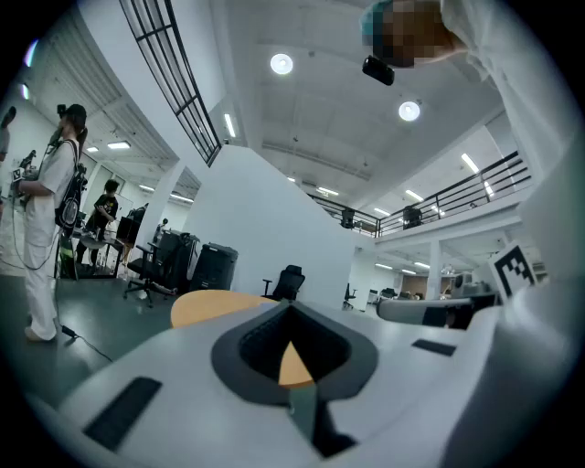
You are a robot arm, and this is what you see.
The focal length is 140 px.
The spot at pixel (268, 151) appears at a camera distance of 5.88 metres.
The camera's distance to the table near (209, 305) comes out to 0.67 metres.
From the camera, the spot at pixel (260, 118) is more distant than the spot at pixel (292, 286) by 1.86 metres.
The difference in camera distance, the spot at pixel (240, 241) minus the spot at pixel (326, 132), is -1.70 metres.
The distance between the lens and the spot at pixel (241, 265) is 2.55 metres.
